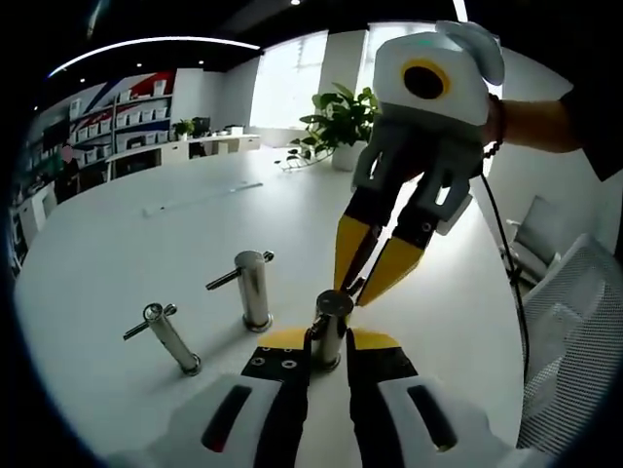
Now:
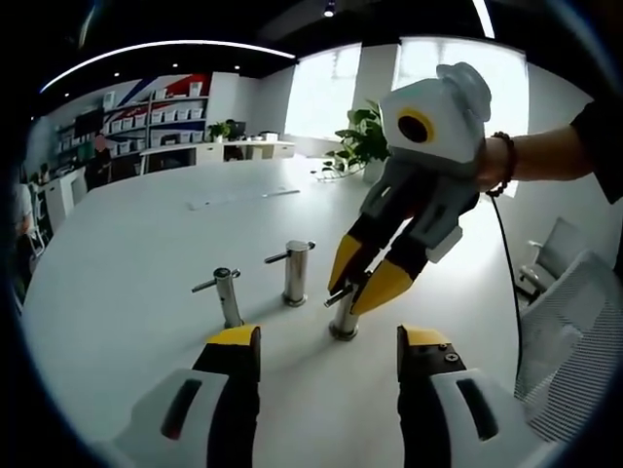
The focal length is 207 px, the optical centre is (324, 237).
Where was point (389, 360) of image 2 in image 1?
hidden
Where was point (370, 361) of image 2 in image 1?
hidden
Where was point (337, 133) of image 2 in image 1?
[302, 119]
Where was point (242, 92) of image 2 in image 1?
[206, 87]
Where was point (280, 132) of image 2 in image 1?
[245, 125]
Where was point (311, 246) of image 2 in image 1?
[269, 257]
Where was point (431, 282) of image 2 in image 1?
[420, 279]
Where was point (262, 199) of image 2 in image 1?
[221, 196]
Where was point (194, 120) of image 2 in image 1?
[158, 120]
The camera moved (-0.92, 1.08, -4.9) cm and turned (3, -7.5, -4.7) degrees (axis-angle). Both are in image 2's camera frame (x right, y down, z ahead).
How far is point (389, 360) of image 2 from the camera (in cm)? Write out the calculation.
Match in image 1: hidden, so can't triangulate
Estimated depth ≈ 15.3 cm
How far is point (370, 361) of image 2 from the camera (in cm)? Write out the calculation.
Match in image 1: hidden, so can't triangulate
Estimated depth ≈ 15.2 cm
